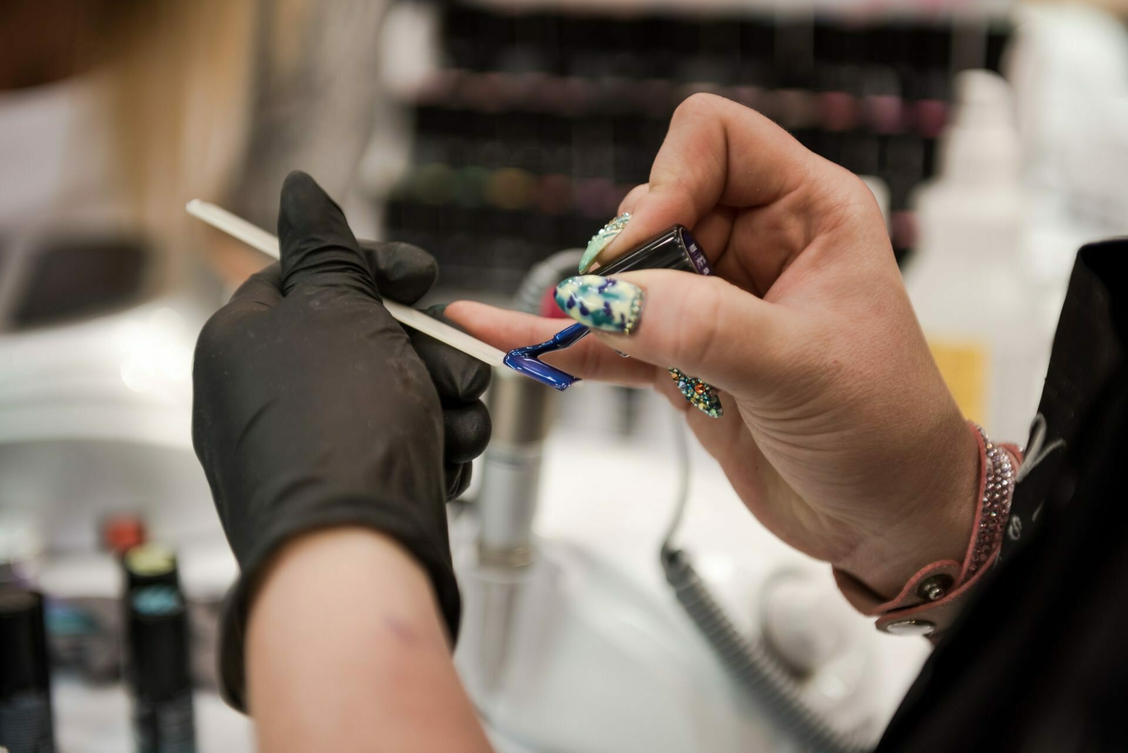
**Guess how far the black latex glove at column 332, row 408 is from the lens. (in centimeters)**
Looks like 33.9 cm.

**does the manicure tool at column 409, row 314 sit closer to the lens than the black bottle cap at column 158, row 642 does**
Yep

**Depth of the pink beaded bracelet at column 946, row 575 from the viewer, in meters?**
It's about 0.432 m away.

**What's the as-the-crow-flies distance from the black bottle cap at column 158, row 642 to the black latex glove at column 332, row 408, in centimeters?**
My estimate is 19.8 cm.

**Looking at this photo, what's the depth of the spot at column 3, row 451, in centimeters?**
58.1 cm or so.

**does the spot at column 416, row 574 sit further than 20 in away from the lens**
Nope

